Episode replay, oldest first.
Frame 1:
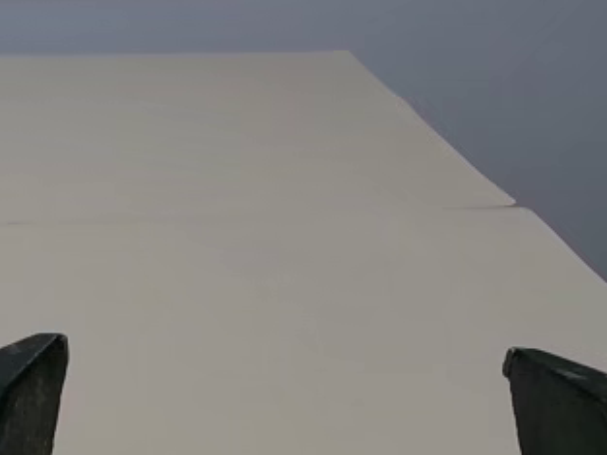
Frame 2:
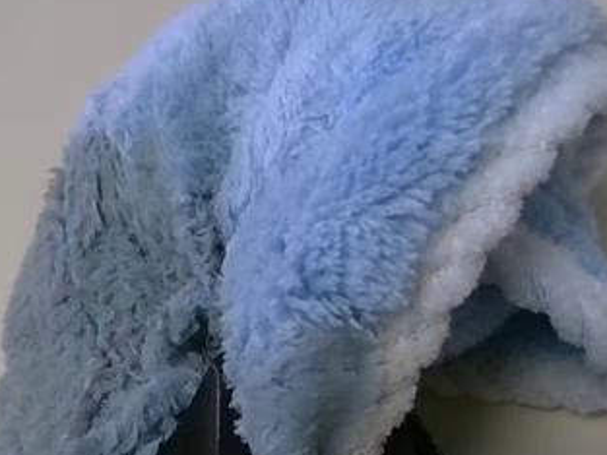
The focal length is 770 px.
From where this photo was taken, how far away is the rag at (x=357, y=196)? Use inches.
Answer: 3.4 inches.
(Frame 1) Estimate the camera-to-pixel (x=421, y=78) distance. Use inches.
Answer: 42.0 inches.
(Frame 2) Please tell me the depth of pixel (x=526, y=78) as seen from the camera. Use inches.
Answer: 3.6 inches.
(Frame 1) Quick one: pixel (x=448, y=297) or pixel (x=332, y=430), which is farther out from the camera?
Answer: Pixel (x=448, y=297).
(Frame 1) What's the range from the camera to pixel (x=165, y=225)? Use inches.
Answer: 17.9 inches.
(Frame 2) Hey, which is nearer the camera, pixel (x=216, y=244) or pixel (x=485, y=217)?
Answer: Pixel (x=485, y=217).
